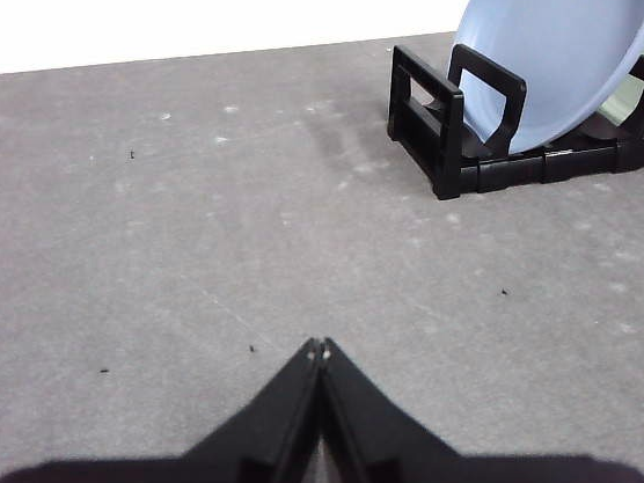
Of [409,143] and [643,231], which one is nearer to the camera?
[643,231]

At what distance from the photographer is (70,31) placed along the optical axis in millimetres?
631

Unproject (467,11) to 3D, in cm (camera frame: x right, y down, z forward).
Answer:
(12.8, -20.3, 46.8)

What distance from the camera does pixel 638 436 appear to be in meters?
0.223

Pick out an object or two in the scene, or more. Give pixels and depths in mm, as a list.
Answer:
- blue plate (558, 59): 390 mm

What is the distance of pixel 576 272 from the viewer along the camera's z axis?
31.2cm

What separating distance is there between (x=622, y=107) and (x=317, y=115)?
0.259 meters

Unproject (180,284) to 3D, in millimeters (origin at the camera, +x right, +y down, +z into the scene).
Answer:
(-84, 25, 309)

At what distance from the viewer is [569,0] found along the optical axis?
39.3 centimetres

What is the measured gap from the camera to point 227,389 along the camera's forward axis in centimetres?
24.7

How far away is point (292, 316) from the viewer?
0.286m

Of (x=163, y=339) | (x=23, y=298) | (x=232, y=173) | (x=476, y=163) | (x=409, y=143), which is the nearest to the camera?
(x=163, y=339)

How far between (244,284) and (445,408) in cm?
13.4

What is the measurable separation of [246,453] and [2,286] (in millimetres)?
290

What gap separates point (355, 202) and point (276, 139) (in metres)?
0.125

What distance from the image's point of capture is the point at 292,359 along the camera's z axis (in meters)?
0.117

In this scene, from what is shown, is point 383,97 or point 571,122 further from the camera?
point 383,97

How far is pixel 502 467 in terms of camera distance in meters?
0.056
